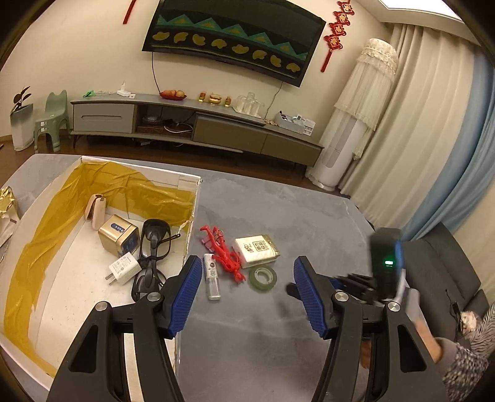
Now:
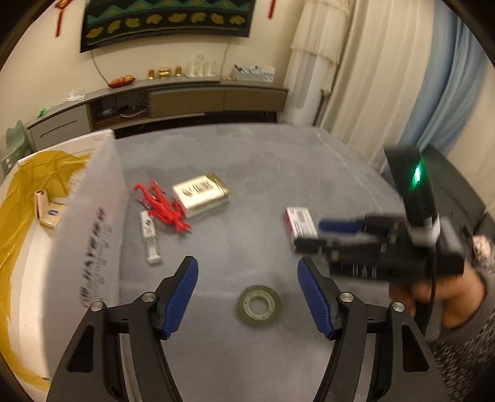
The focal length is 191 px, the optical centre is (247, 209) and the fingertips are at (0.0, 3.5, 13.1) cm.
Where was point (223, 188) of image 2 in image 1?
[275, 250]
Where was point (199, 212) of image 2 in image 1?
[252, 265]
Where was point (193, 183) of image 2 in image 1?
[253, 241]
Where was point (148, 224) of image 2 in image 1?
[212, 267]
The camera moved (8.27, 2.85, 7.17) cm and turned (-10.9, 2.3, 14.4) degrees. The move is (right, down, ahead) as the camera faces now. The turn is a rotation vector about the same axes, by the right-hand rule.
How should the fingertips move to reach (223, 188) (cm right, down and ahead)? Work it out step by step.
Match in image 1: (275, 250)
Lens distortion: small
Corrected for the turn = (275, 250) rotated by (10.9, -2.3, -14.4) degrees = (271, 206)
Shift in x = 271 - 223 = 48 px
Pixels from centre = 271 - 247 = 24 px
Depth = (focal length × move right - pixels from centre × move ahead) / shift = (191 × 8.27 - 24 × 7.17) / 48 = (1579.57 - 172.08) / 48 = 1407.49 / 48 = 29.3 cm
Right of the camera = (x - centre x) × depth / focal length = (223 - 247) × 29.3 / 191 = -3.7 cm
Down from the camera = (y - centre y) × depth / focal length = (188 - 209) × 29.3 / 191 = -3.2 cm
From the fingertips = (right, down, depth) - fingertips = (-3.7, -3.2, 29.3) - (0.0, 3.5, 13.1) = (-3.7, -6.7, 16.2) cm
Between the fingers? no
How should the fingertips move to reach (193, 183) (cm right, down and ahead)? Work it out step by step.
Match in image 1: (253, 241)
Lens distortion: small
Corrected for the turn = (253, 241) rotated by (10.9, -2.3, -14.4) degrees = (249, 203)
Shift in x = 249 - 193 = 56 px
Pixels from centre = 249 - 247 = 2 px
Depth = (focal length × move right - pixels from centre × move ahead) / shift = (191 × 8.27 - 2 × 7.17) / 56 = (1579.57 - 14.34) / 56 = 1565.23 / 56 = 28.0 cm
Right of the camera ≈ -8.2 cm
Down from the camera ≈ -4.0 cm
From the fingertips = (right, down, depth) - fingertips = (-8.2, -4.0, 28.0) - (0.0, 3.5, 13.1) = (-8.2, -7.5, 14.9) cm
Between the fingers? no
